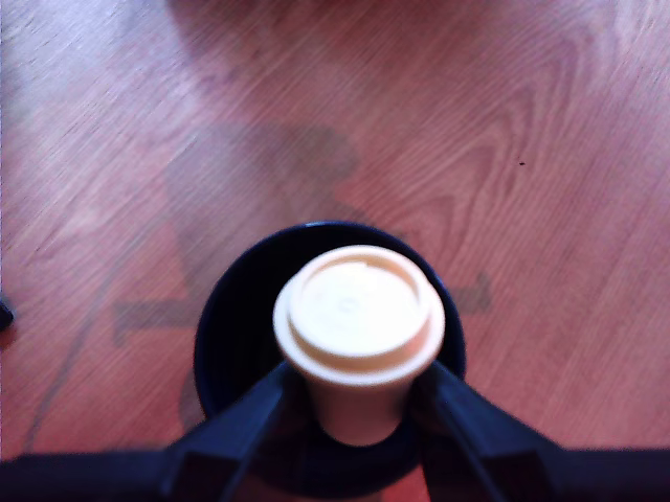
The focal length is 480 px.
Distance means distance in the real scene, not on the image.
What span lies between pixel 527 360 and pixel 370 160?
131mm

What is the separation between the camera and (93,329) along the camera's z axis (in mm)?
234

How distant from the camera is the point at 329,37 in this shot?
28.6 cm

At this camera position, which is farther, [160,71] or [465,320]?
[160,71]

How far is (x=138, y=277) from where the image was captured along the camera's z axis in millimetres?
242

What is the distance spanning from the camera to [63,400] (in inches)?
8.82

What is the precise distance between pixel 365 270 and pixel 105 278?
187mm

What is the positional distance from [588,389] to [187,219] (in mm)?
218

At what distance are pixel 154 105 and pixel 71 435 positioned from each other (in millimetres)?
176

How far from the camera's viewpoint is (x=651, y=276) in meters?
0.248

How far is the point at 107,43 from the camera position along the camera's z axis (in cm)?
28.1

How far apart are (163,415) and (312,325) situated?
0.544ft

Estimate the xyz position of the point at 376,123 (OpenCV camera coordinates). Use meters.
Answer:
(0.024, -0.073, 0.270)

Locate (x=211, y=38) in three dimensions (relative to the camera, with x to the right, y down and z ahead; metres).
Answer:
(-0.072, -0.127, 0.284)

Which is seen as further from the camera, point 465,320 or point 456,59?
point 456,59

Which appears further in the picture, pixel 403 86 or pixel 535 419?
pixel 403 86

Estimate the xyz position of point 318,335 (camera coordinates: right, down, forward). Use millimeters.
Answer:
(-3, 16, 88)

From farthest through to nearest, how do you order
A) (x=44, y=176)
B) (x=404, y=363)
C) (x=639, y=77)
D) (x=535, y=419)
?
(x=639, y=77), (x=44, y=176), (x=535, y=419), (x=404, y=363)

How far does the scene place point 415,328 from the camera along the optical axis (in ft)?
0.288

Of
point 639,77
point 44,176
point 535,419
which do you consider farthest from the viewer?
point 639,77

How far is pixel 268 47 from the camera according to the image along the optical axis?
0.929 ft

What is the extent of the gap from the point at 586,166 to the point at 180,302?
230mm

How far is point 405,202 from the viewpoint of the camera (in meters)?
0.257
